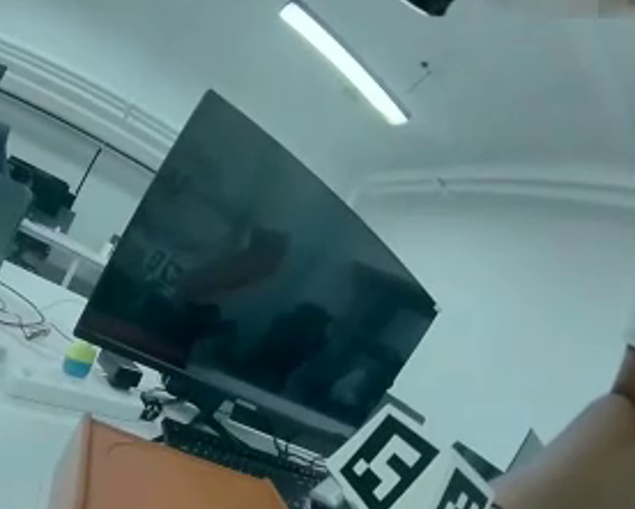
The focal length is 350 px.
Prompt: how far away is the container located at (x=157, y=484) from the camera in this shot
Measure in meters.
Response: 0.237m

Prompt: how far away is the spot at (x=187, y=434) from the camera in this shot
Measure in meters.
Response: 0.458m

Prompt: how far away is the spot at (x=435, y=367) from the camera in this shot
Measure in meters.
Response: 2.780m

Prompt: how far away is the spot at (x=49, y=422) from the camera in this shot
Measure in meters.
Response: 0.302m

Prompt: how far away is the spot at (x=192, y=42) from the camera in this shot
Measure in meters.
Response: 3.222m

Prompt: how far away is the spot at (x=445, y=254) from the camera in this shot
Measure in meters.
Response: 3.371m

